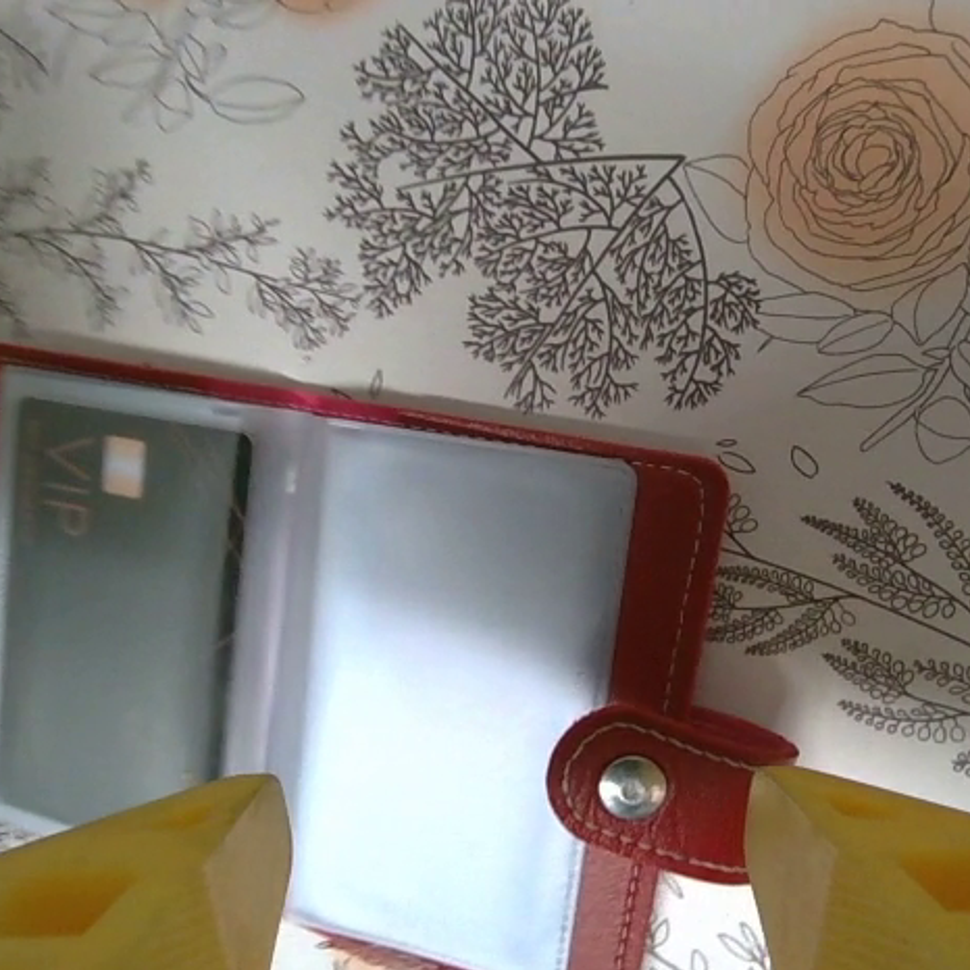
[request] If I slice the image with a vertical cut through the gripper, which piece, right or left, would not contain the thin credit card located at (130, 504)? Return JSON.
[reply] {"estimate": "right"}
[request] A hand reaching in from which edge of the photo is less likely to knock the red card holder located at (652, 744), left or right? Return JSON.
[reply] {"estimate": "left"}
